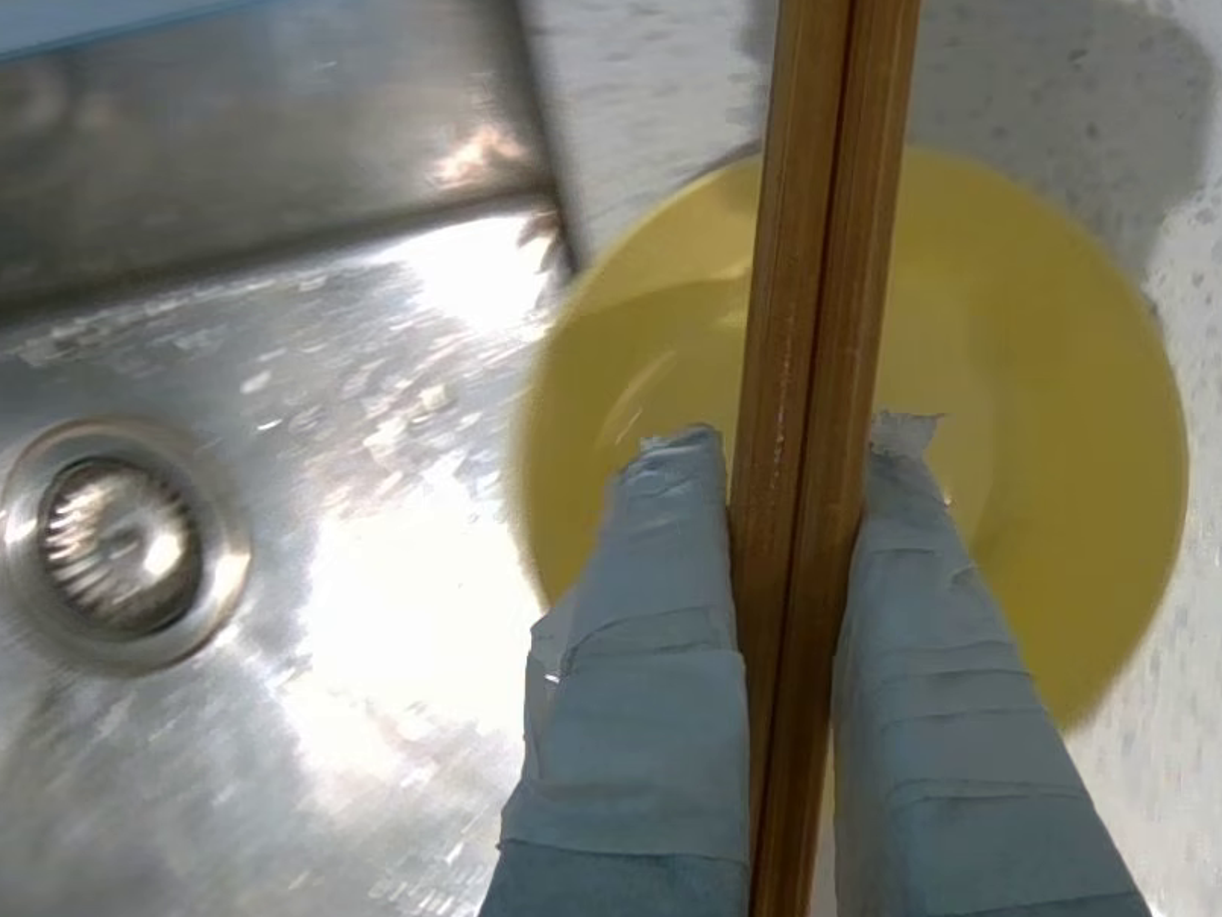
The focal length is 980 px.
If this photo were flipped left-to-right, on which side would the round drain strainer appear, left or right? right
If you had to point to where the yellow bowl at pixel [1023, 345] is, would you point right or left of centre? right
